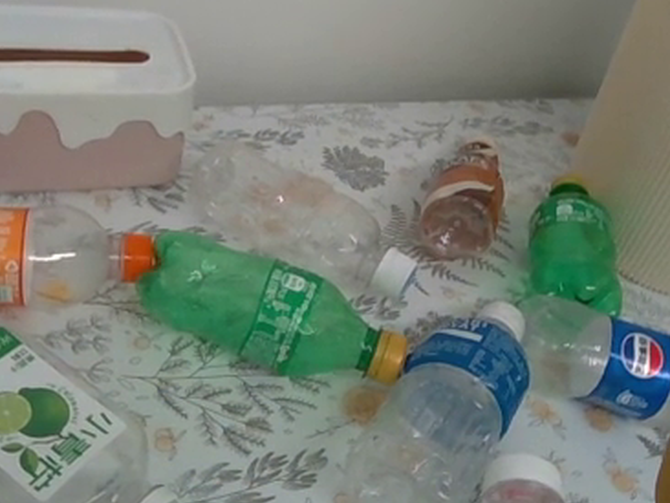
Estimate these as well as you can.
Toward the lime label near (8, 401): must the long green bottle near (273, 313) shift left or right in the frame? left
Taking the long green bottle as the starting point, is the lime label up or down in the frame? down
